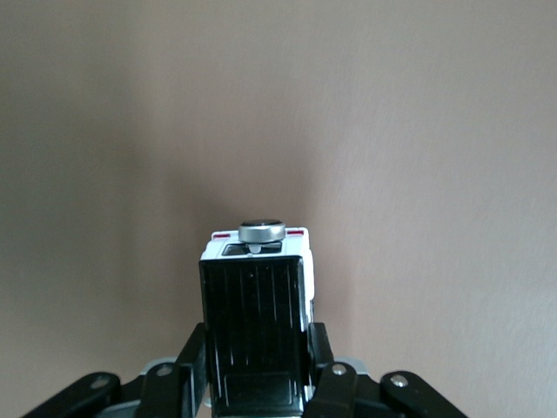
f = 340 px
**Question:** Estimate the camera's range to the white jeep toy at pixel 257,314. Round it. Tell me briefly.
**Answer:** 13 centimetres or so.

**Question:** Estimate the camera's range to the surface at 192,394. Round it. Tell me briefly.
**Answer:** 12 centimetres or so.

**Question:** Estimate the camera's range to the surface at 45,323. Round it. Tell me briefly.
**Answer:** 19 centimetres or so.

